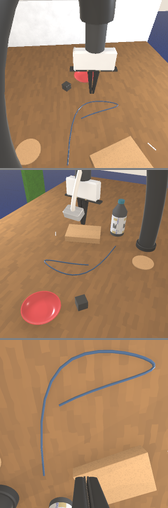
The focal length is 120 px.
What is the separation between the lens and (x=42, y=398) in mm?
233

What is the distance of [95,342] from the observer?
0.683 feet

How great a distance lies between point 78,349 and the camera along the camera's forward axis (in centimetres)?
20.9

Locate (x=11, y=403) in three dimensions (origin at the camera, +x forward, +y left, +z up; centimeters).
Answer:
(23.0, 14.4, 4.0)

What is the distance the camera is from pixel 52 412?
0.803 ft

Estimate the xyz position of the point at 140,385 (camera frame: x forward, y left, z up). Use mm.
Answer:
(242, -105, 73)

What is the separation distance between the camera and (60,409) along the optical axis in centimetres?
24.4

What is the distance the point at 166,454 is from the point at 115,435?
0.137m

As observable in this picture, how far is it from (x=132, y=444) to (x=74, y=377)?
194 millimetres

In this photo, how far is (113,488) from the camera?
29.4 centimetres

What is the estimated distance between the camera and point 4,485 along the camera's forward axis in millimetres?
302

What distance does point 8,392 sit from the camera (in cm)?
22.2

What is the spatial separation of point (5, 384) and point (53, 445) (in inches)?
6.12

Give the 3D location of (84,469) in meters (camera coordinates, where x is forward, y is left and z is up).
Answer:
(0.282, 0.001, -0.105)

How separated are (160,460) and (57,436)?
0.841 feet

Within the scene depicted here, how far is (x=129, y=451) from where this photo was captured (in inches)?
11.17
